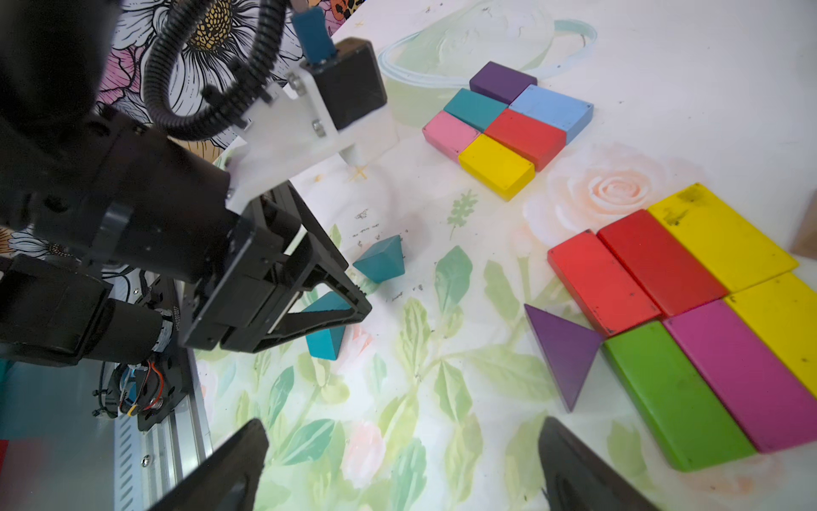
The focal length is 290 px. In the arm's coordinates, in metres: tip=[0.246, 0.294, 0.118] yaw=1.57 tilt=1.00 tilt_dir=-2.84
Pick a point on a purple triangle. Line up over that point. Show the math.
Purple triangle: pixel (562, 350)
Where the gripper would land: (474, 428)
Gap right in the picture ≈ 0.058 m
Gap up in the picture ≈ 0.036 m
Picture right, in the arm's axes = (cos(yaw), sin(yaw)) = (cos(1.57), sin(1.57)) = (0.001, 1.000)
Picture up, in the arm's axes = (-sin(yaw), cos(yaw)) = (-1.000, 0.001)
Move = gap right × picture right + gap up × picture up = 0.058 × (0.001, 1.000) + 0.036 × (-1.000, 0.001) = (-0.036, 0.058) m
New position = tip + move = (0.246, 0.294) + (-0.036, 0.058) = (0.210, 0.352) m
Length of the move = √((-0.036)² + 0.058²) = 0.068 m
Lined up to begin with (within 0.02 m)? 0.068 ≥ 0.02, so no
